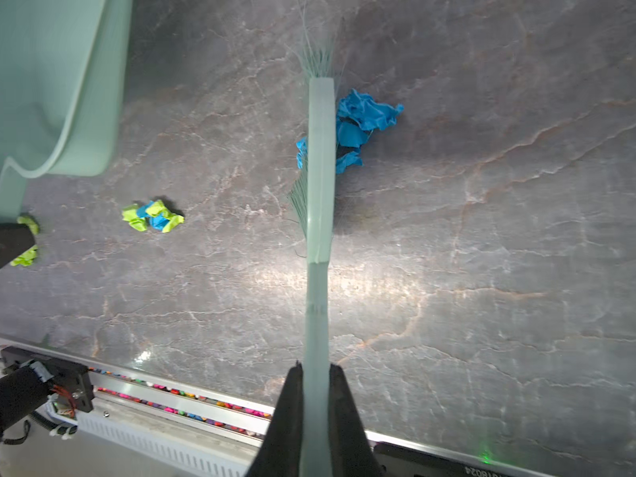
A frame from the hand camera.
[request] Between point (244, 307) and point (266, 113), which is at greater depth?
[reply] point (244, 307)
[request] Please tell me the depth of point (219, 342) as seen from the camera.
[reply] approx. 0.29 metres
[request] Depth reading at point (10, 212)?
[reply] approx. 0.16 metres
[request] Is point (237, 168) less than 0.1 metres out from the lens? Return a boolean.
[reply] false
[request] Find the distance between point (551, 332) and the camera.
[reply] approx. 0.19 metres
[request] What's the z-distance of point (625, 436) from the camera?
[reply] approx. 0.19 metres
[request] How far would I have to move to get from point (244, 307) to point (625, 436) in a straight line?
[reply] approx. 0.30 metres
